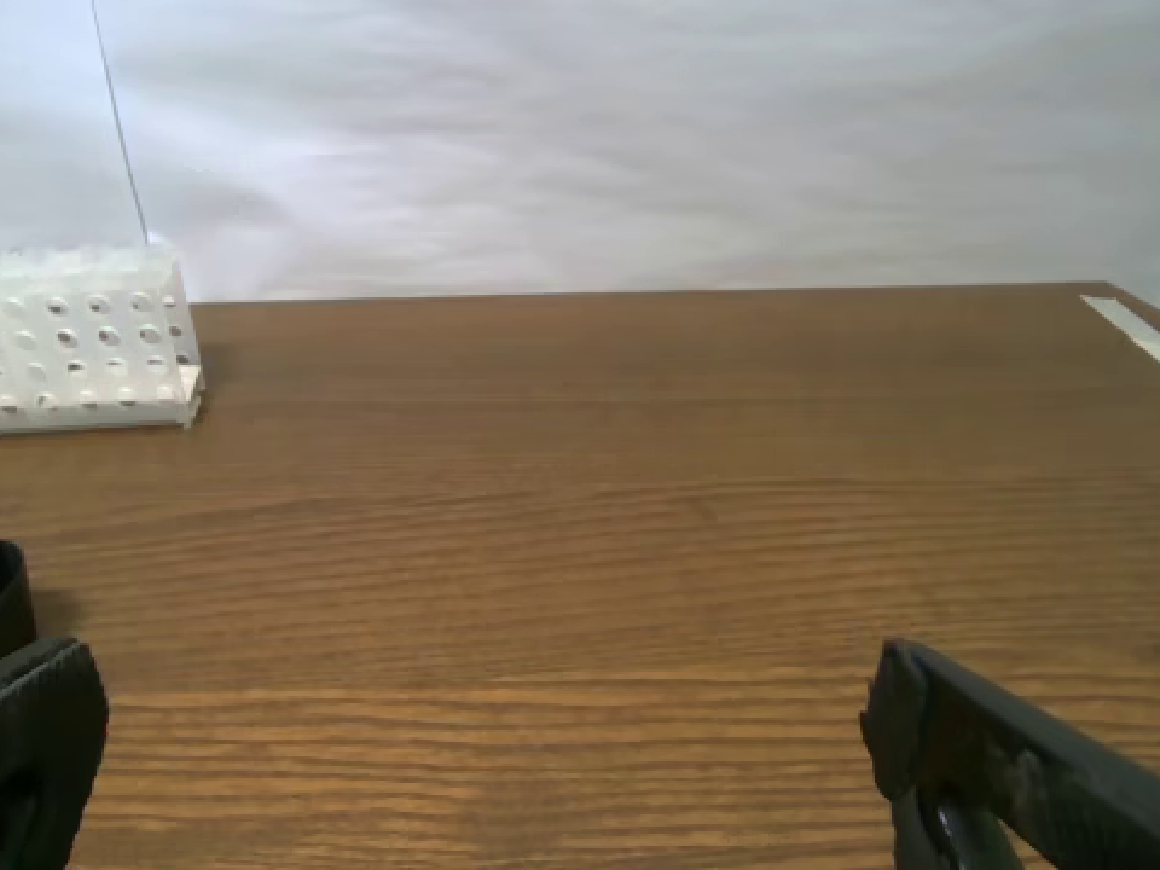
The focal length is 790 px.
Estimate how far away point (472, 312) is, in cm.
59.8
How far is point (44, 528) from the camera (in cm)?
38.6
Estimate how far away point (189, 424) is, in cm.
46.3
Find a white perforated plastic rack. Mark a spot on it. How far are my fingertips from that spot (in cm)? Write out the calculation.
Where the fingertips would meet: pixel (489, 678), depth: about 9.8 cm
White perforated plastic rack: pixel (27, 339), depth: about 42.7 cm
Forward = object depth - fingertip depth = 42.7 - 9.8 = 32.9 cm
Right of the fingertips: about -25.0 cm
Down from the fingertips: about -8.6 cm
Straight-line distance = sqrt(forward^2 + right^2 + down^2) = sqrt(32.9^2 + (-25.0)^2 + (-8.6)^2) = 42.2 cm
